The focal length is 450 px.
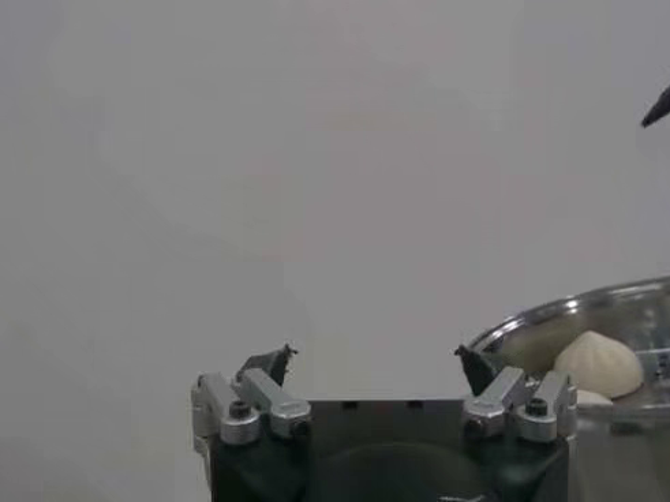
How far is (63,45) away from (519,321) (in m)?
0.666

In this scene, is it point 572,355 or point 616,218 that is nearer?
point 572,355

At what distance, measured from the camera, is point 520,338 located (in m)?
0.443

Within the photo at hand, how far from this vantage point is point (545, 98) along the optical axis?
615mm

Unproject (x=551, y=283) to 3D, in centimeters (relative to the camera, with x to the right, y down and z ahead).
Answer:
(31.4, 4.6, 63.7)

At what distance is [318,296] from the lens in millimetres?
631

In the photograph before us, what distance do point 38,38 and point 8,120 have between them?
115 mm

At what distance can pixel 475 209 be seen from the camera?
0.626m

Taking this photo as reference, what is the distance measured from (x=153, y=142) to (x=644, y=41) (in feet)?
2.286

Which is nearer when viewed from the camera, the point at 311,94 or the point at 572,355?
the point at 572,355

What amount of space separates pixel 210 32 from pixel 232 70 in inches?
2.30

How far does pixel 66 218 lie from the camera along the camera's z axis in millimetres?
614

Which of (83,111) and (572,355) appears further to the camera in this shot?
(83,111)

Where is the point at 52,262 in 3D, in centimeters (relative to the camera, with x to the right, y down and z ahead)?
(-38.1, 1.6, 61.5)

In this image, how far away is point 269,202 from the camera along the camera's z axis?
622 mm

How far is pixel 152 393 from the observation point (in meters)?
0.630

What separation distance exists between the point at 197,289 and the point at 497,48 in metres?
0.531

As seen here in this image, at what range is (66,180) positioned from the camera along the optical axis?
612 millimetres

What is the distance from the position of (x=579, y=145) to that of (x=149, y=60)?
23.81 inches

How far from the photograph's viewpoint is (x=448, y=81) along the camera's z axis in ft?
2.012

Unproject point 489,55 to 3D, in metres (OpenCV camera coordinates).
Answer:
(0.213, -0.270, 0.610)
